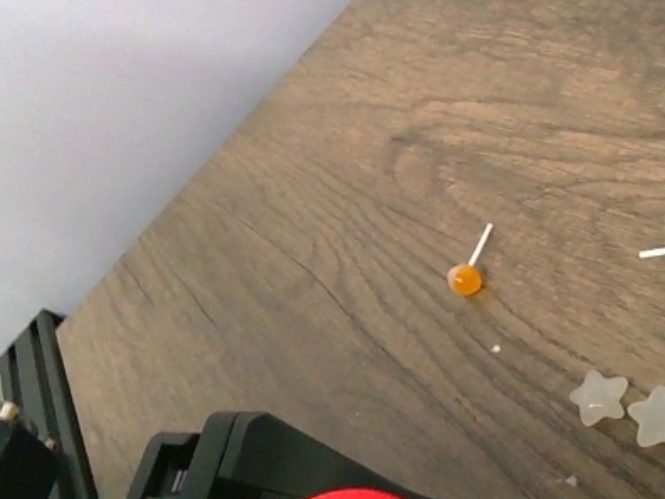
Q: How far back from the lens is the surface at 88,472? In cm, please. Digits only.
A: 42.3
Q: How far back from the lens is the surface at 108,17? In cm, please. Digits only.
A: 57.1
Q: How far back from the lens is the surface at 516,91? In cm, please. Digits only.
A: 36.7
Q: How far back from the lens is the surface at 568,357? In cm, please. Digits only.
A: 24.6
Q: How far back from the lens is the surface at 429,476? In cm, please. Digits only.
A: 25.5
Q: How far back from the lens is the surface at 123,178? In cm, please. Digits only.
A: 62.2
